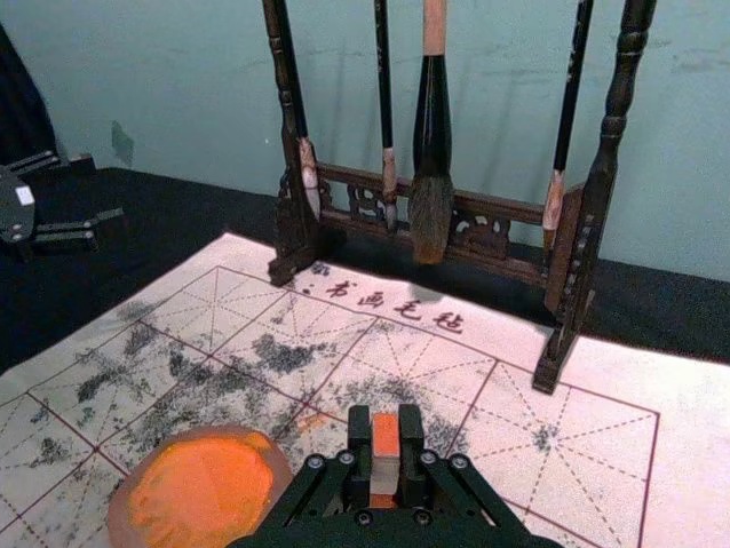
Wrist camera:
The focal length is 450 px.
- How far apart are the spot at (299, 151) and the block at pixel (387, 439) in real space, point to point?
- 30.2 cm
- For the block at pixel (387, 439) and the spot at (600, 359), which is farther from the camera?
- the spot at (600, 359)
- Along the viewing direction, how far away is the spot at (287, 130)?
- 38.1 cm
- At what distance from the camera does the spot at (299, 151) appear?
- 38.9 cm
